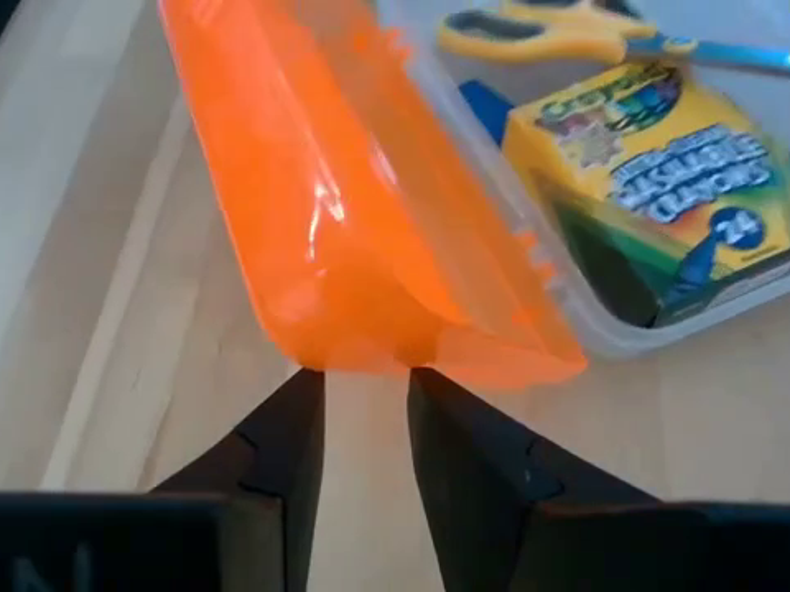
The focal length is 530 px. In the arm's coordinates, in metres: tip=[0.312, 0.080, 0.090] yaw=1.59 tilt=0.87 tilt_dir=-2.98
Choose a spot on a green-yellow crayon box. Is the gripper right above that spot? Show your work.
Green-yellow crayon box: at (693, 211)
Spot straight below the gripper: (392, 482)
Offset right in the image ≈ 0.110 m
Offset up in the image ≈ 0.077 m
Image right, in the arm's axes = (cos(yaw), sin(yaw)) = (cos(1.59), sin(1.59)) = (-0.019, 1.000)
Image up, in the arm's axes = (-sin(yaw), cos(yaw)) = (-1.000, -0.019)
Move = offset right * image right + offset up * image up = 0.110 * (-0.019, 1.000) + 0.077 * (-1.000, -0.019) = (-0.079, 0.109) m
Goal = tip + move = (0.312, 0.080) + (-0.079, 0.109) = (0.233, 0.189) m
Length of the move = sqrt((-0.079)^2 + 0.109^2) = 0.135 m
Lined up (within 0.02 m)? 0.135 >= 0.02, so no
